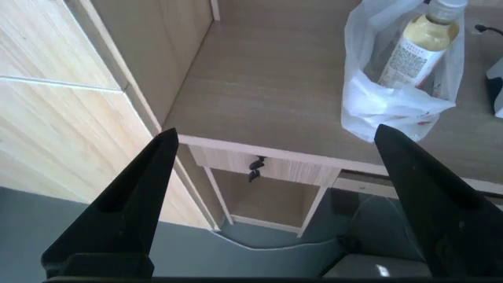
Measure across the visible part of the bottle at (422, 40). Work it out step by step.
Real size: about 6.4 cm
Edge pixels: (405, 29), (442, 55)
Apparent size = sqrt((442 - 405)^2 + (55 - 29)^2) = 45 px
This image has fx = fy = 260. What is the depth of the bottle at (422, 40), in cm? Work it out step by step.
Distance = focal length * real size / apparent size = 260 * 6.4 / 45 = 37.0 cm
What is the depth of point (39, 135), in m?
0.526
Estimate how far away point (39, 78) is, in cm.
36.4
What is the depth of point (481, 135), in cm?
43.7
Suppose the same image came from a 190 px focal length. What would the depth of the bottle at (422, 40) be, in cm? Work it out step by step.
Distance = focal length * real size / apparent size = 190 * 6.4 / 45 = 27.0 cm
